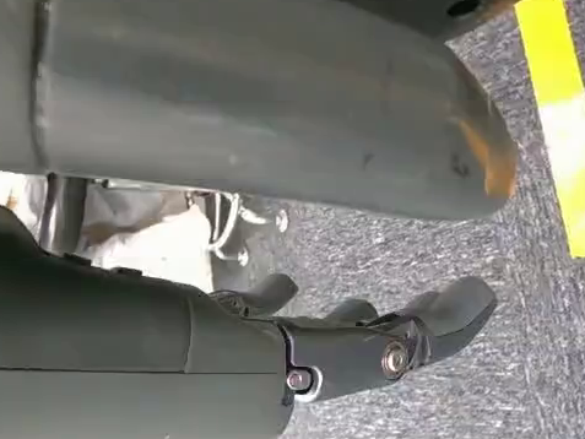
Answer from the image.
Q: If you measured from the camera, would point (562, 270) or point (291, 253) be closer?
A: Point (562, 270)
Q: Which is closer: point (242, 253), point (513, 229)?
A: Point (513, 229)
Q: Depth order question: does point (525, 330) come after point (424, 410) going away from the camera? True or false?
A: False
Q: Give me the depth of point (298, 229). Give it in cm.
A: 125.9 cm
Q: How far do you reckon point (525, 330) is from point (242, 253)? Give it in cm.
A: 86.5 cm
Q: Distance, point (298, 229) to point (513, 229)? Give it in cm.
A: 57.2 cm
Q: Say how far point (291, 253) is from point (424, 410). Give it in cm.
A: 50.0 cm
